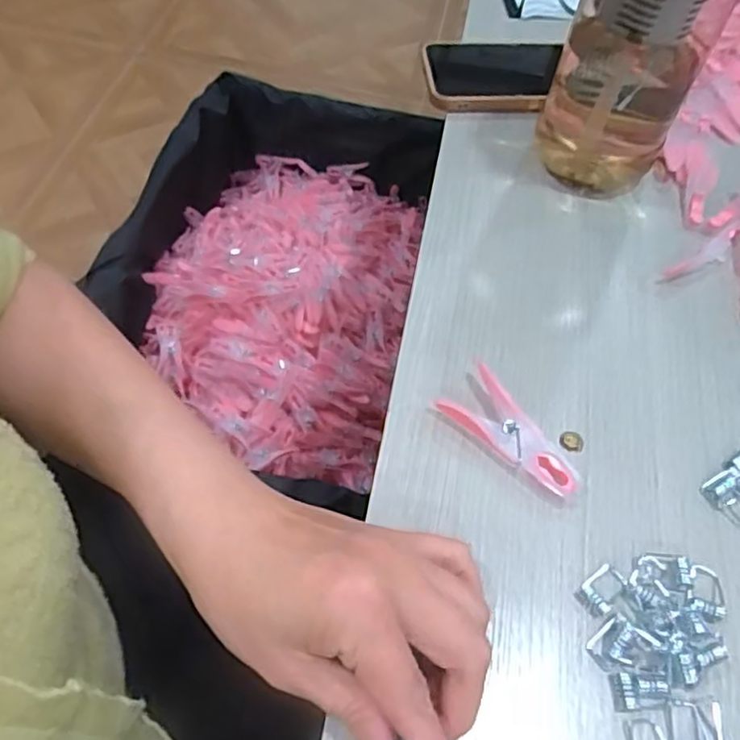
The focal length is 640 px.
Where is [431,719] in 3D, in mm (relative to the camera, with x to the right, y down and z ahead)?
(22, 124, 225)

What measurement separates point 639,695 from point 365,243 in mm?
777

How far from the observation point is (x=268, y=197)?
1.065 metres

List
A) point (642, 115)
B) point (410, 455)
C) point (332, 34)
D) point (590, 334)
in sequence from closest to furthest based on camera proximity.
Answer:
point (410, 455)
point (590, 334)
point (642, 115)
point (332, 34)

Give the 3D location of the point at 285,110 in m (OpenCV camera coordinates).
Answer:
(-0.139, -0.429, 1.052)

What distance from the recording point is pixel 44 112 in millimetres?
1650

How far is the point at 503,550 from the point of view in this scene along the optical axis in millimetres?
295

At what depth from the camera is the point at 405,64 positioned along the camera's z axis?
163.8 cm

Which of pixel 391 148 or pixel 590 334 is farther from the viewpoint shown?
pixel 391 148

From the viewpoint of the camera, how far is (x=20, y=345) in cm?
31.5

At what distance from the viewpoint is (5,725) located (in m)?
0.206

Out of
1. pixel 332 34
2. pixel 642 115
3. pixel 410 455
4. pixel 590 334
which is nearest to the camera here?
pixel 410 455

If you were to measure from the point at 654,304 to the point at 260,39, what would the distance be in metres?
1.765

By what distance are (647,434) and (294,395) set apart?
0.483 meters

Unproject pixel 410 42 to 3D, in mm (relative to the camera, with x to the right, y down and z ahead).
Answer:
(118, -950, 1844)

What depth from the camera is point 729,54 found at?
483 millimetres

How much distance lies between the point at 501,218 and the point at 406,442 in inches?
7.25

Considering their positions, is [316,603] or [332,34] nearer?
[316,603]

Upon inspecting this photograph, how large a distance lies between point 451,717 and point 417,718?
0.020 metres

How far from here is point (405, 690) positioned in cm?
22.0

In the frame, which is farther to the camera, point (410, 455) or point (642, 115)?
point (642, 115)

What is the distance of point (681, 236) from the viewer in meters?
0.407

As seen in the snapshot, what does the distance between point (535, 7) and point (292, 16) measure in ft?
4.959
